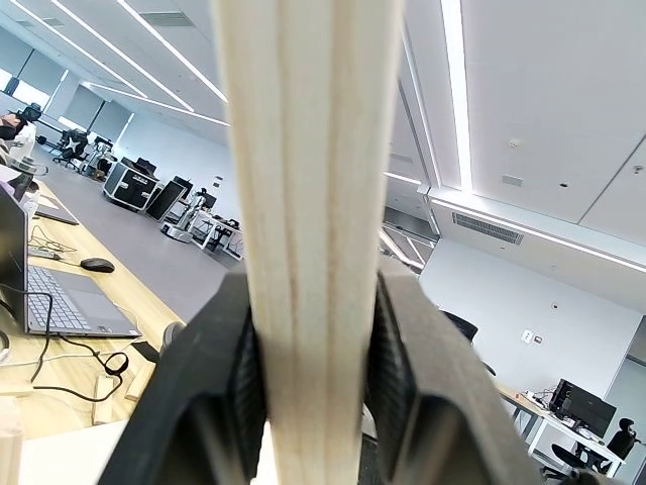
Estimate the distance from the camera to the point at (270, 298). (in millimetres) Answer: 61
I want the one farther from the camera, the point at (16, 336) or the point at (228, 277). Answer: point at (16, 336)
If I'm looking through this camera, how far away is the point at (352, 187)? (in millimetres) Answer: 52
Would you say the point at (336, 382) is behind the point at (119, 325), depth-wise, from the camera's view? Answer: No.
